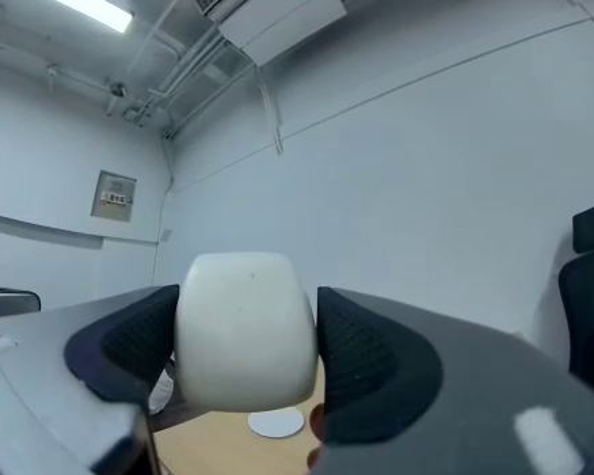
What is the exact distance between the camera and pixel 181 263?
1.844 meters

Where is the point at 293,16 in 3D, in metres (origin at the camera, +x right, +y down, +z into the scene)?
(0.063, -1.411, 0.880)

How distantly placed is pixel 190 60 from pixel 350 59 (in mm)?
1361

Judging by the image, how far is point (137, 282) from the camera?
5.705 ft

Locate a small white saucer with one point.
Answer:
[277,422]

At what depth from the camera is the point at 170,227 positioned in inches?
78.43

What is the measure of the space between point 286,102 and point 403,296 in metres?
1.479

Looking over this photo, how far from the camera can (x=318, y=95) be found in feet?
4.049

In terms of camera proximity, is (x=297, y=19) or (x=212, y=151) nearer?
(x=297, y=19)

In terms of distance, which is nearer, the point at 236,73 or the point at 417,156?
the point at 417,156

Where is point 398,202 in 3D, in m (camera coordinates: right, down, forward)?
(0.502, -0.154, 0.991)

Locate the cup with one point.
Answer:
(242, 327)

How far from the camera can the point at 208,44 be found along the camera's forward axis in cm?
109.1

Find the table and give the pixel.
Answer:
(219, 466)

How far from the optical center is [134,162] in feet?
5.569

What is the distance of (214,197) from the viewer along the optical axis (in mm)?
1657

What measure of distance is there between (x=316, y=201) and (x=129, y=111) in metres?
2.209

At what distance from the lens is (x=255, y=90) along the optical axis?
1497mm

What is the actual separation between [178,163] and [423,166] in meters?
2.366

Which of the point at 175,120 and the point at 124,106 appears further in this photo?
the point at 175,120
